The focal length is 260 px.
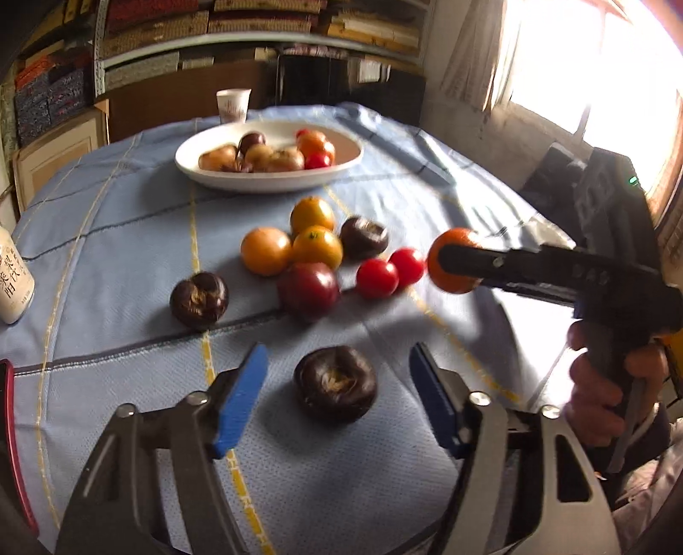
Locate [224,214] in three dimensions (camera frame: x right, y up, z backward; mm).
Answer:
(-114, 67, -241)

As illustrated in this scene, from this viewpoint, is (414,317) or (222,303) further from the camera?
(414,317)

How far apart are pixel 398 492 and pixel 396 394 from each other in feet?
0.19

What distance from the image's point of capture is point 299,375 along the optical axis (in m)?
0.12

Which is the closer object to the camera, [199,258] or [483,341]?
[483,341]

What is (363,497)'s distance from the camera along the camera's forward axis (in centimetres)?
9.6

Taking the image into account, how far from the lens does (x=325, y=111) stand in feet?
2.02

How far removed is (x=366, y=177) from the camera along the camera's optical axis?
0.34 metres

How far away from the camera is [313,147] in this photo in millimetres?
286

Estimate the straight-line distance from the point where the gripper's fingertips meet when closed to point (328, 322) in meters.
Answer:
0.04

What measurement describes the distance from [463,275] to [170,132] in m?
0.62

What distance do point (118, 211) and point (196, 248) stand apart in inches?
5.96

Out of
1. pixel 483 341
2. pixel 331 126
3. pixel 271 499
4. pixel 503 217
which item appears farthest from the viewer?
pixel 331 126

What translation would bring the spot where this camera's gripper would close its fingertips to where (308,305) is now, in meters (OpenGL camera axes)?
(-0.017, 0.021, -0.023)

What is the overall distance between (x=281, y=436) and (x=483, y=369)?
13.6 centimetres

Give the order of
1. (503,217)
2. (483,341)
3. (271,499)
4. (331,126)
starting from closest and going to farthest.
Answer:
(271,499)
(483,341)
(503,217)
(331,126)

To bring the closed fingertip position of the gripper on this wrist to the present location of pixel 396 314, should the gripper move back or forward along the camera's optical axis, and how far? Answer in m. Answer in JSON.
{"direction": "forward", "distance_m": 0.057}

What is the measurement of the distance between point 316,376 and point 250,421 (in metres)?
0.05

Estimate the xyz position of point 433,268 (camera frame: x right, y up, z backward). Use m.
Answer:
(0.063, 0.009, -0.166)

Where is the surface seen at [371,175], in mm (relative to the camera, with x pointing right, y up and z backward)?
(48, 151, -352)

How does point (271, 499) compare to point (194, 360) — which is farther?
point (194, 360)

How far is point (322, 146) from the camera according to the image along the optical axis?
287mm

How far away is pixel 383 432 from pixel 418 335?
75mm

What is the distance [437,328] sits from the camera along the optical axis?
0.594 feet

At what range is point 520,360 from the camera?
0.15 metres

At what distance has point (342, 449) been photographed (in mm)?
115

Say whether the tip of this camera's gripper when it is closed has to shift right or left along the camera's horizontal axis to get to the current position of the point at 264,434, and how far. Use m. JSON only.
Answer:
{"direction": "left", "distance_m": 0.038}
